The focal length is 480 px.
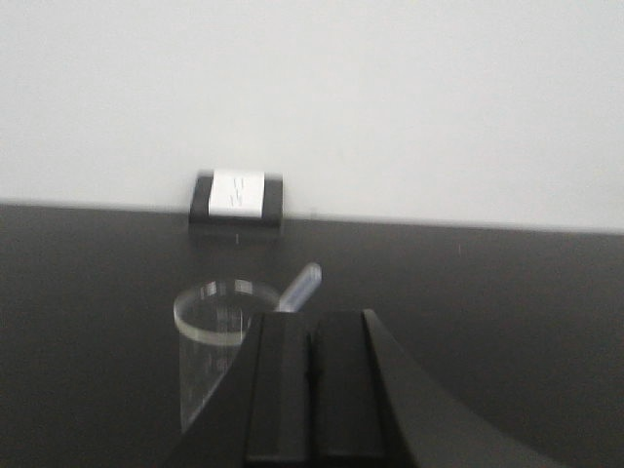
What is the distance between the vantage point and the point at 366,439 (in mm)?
78

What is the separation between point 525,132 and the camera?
823 millimetres

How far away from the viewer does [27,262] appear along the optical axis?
0.61m

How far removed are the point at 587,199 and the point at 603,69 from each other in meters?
0.22

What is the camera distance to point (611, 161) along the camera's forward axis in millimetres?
845

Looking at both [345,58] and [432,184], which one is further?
[432,184]

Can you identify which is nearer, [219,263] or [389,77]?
[219,263]

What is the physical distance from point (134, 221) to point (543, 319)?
0.61m

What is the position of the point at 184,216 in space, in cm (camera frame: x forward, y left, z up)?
(81.7, 21.5, 0.3)

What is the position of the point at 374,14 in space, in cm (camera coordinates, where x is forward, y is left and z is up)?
(75.7, -9.9, 32.0)

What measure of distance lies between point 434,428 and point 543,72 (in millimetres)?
851

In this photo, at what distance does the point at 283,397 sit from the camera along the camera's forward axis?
8.4cm

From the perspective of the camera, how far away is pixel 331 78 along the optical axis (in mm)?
786

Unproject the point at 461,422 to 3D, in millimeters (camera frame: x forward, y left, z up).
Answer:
(72, -22, -31)

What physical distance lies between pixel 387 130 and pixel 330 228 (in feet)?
0.63

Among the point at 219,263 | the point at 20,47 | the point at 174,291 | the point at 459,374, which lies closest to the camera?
the point at 459,374

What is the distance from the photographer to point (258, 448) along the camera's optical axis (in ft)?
0.23

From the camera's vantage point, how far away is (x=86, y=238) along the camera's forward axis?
27.69 inches

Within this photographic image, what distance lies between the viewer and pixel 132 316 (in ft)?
1.65

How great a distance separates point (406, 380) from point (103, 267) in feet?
1.95

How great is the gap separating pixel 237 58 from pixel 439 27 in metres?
0.32

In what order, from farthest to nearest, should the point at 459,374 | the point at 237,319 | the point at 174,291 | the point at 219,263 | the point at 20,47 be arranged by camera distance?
the point at 20,47 > the point at 219,263 > the point at 174,291 > the point at 459,374 > the point at 237,319

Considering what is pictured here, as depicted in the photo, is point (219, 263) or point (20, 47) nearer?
point (219, 263)
